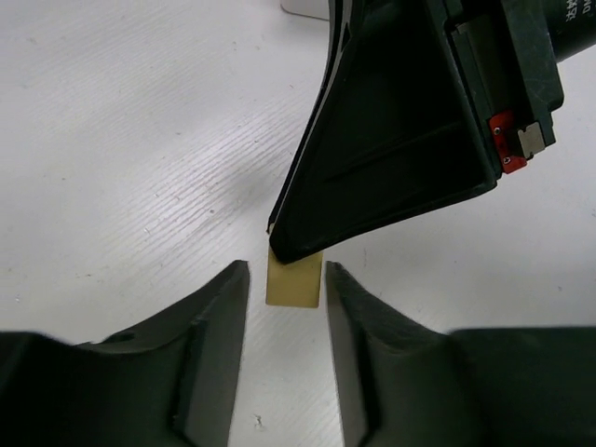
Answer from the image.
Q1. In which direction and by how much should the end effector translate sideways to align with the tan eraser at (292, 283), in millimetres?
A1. 3 right

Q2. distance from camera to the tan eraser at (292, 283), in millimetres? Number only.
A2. 144

